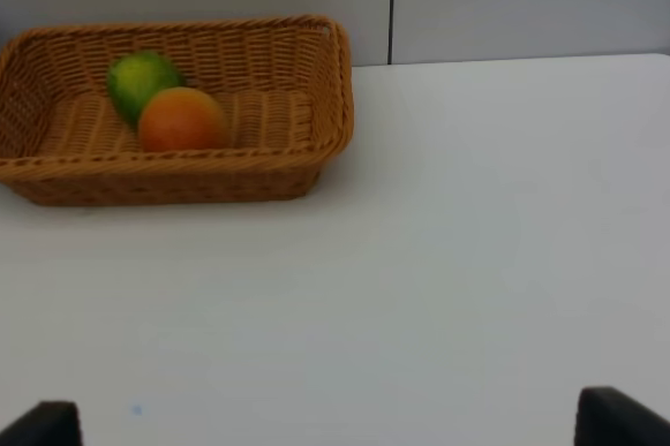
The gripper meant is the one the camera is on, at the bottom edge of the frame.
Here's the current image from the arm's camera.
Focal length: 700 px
Q: How far forward of the tool tip is the light wicker basket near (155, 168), along the tool axis? Roughly is fine. Write numbers in words.
A: fifteen inches
Q: is the light wicker basket left of the jaws
A: yes
